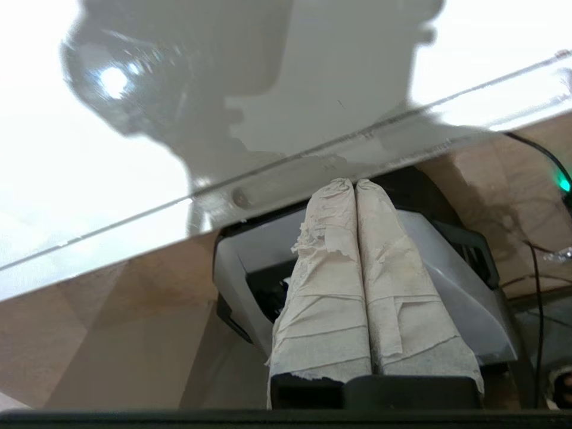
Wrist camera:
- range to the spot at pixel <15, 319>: 61.1 in
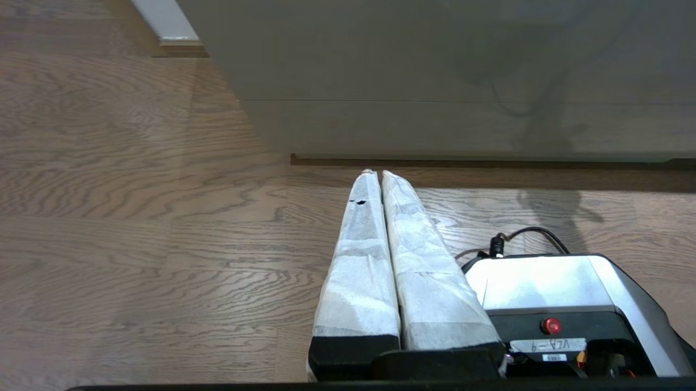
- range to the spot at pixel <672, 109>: 25.2 in
